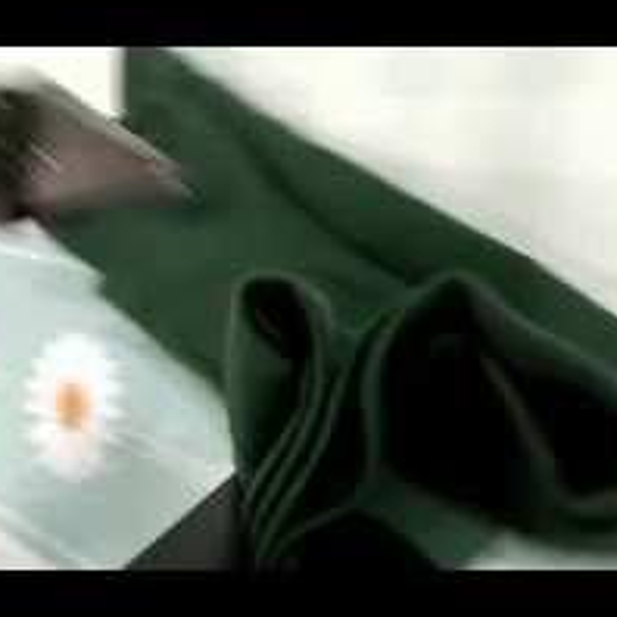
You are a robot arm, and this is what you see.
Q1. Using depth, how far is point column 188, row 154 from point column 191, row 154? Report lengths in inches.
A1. It's about 0.1 inches.

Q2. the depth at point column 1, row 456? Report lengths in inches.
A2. Estimated at 24.8 inches.

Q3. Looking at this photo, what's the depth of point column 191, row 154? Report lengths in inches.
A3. Around 19.9 inches.

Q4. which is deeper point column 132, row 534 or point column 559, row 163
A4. Point column 132, row 534, by depth.

